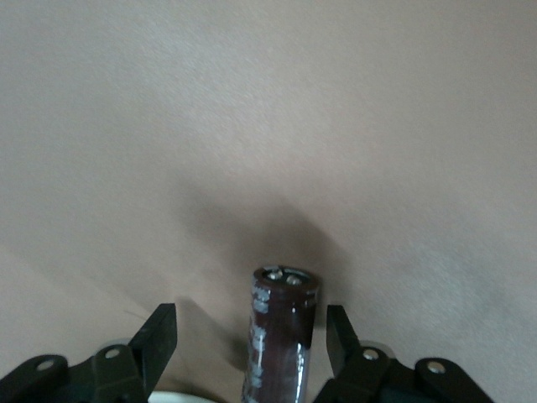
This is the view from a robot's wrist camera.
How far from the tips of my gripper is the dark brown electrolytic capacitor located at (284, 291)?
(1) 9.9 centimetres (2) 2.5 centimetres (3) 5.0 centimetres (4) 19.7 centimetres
3
